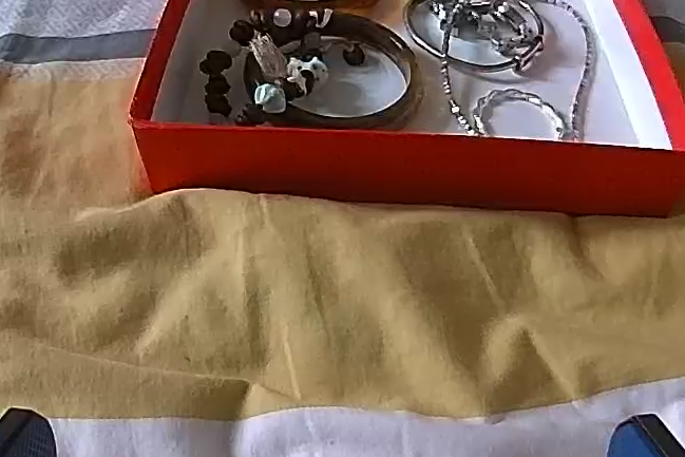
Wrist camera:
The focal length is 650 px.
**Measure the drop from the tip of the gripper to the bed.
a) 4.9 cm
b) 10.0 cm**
a

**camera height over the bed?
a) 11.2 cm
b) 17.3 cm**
b

